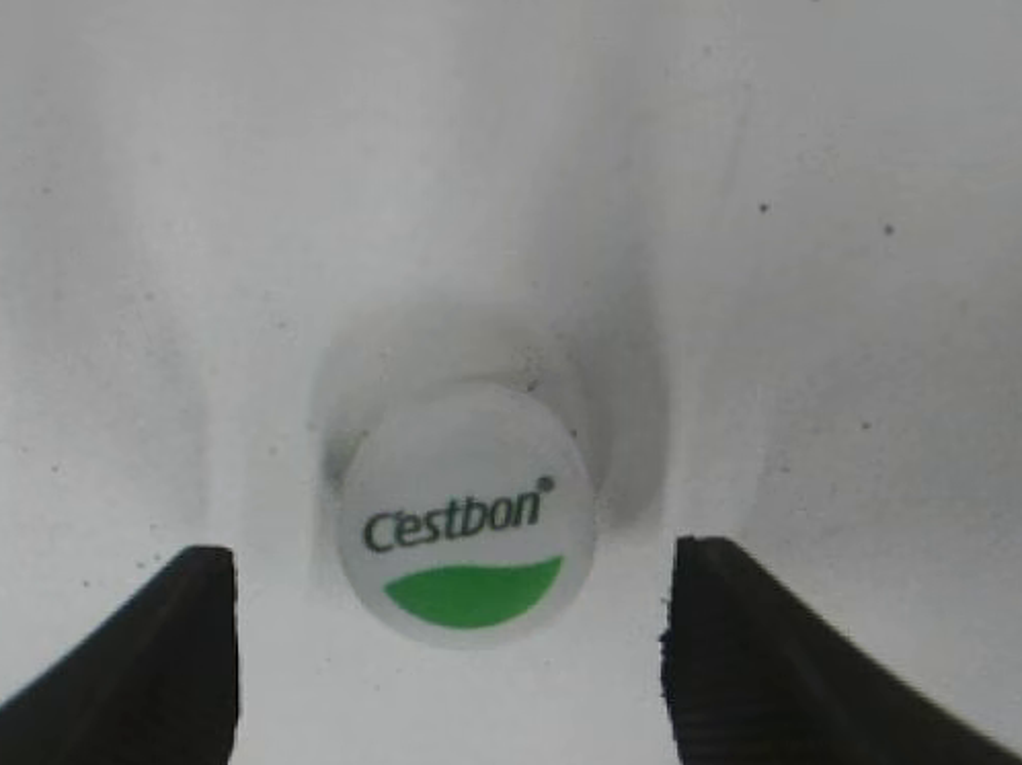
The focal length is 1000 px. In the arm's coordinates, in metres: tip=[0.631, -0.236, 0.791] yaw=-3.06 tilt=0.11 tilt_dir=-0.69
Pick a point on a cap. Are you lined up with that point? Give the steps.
Cap: pixel (464, 513)
Going straight down, the gripper lands at: (456, 618)
Gap right in the picture ≈ 0.001 m
Gap up in the picture ≈ 0.016 m
Picture right, in the arm's axes = (cos(yaw), sin(yaw)) = (cos(-3.06), sin(-3.06)) = (-0.997, -0.082)
Picture up, in the arm's axes = (-sin(yaw), cos(yaw)) = (0.082, -0.997)
Move = gap right × picture right + gap up × picture up = 0.001 × (-0.997, -0.082) + 0.016 × (0.082, -0.997) = (0.000, -0.016) m
Target = tip + move = (0.631, -0.236) + (0.000, -0.016) = (0.631, -0.252) m
Length of the move = √(0.000² + (-0.016)²) = 0.016 m
Lined up (within 0.02 m)? 0.016 < 0.02, so yes
